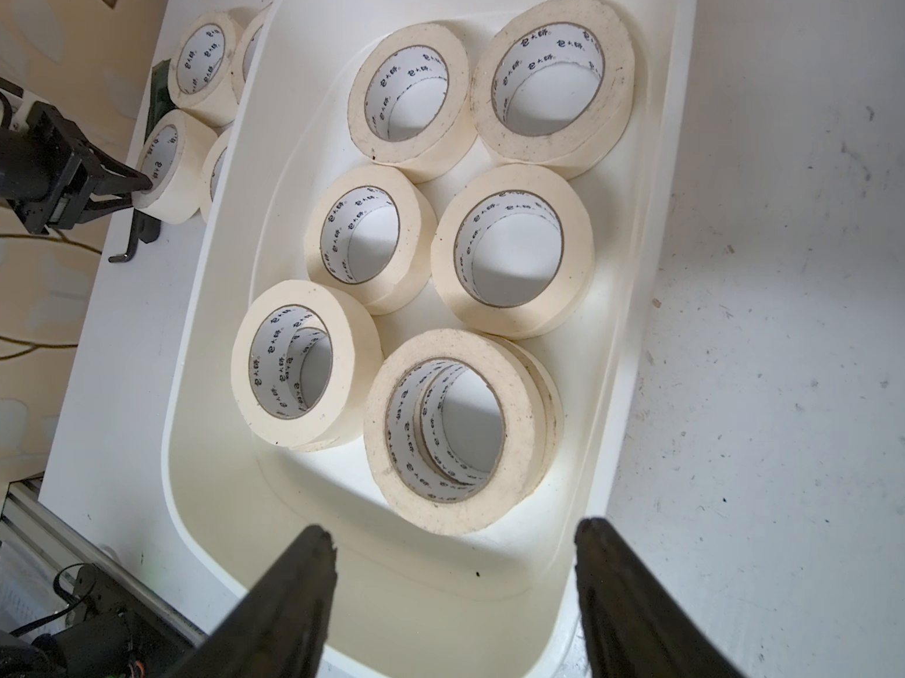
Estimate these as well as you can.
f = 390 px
Relative to the jaws, the side-to-side position of the cream masking-tape roll at (568, 31) is 3.3 inches to the right.
The shallow white plastic tub at (448, 607) lies roughly 9.3 inches from the fingertips.
The cream masking-tape roll at (568, 31) lies ahead of the gripper tips, along the gripper axis, by 11.0 inches.
